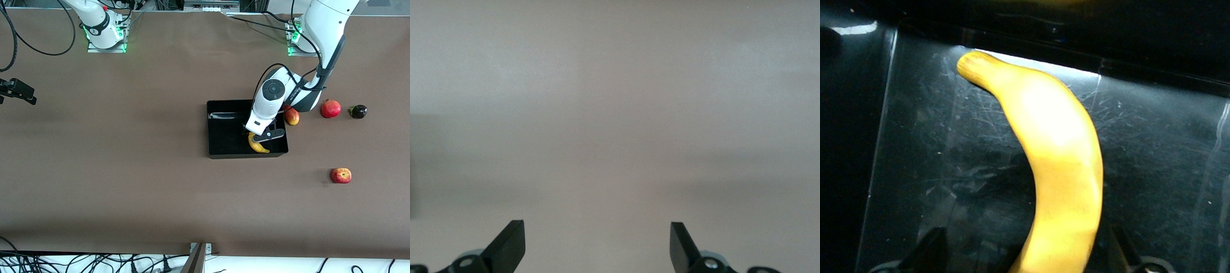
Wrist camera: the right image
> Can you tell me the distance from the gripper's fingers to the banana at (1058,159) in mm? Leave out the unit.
57
